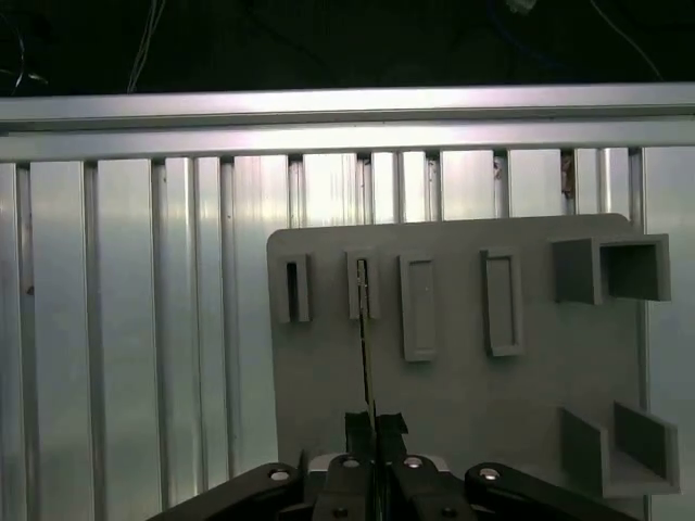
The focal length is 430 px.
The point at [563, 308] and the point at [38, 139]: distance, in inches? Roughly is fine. Around 13 inches
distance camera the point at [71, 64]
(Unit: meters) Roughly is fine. Around 1.07 meters
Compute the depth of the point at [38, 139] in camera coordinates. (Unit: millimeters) Around 249 millimeters
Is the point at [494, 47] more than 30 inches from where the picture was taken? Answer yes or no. Yes
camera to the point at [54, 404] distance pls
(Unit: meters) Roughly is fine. Around 0.25 meters
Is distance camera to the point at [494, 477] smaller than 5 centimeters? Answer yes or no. No
